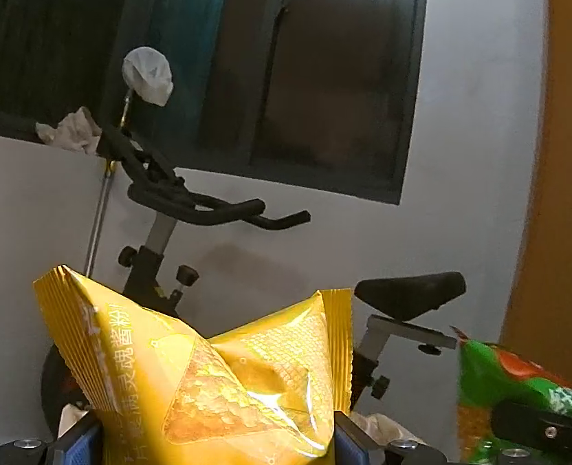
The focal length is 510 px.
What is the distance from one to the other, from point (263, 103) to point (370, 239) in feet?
1.99

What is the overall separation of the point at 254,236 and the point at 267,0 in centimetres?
86.3

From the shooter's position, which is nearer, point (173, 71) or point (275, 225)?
point (275, 225)

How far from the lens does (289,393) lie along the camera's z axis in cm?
12.2

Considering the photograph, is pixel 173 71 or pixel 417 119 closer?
pixel 417 119

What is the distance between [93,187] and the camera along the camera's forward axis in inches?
63.53

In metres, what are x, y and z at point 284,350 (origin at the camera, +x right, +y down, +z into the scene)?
(0.000, 0.030, 0.128)

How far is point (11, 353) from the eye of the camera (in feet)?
4.21

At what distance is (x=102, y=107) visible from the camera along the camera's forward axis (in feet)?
5.67

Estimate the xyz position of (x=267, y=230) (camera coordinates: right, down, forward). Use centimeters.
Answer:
(-5.3, -0.7, 151.1)

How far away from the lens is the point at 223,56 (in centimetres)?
177.4

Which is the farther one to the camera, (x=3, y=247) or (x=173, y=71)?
(x=173, y=71)

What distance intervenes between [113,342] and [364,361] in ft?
3.32

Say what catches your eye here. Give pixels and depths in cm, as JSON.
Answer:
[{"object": "yellow chip bag", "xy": [217, 417], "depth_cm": 10.9}]

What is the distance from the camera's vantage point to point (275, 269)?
1.50 metres

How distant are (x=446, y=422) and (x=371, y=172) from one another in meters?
0.75

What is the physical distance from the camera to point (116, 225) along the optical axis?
67.27 inches

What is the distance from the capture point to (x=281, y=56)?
5.535 feet
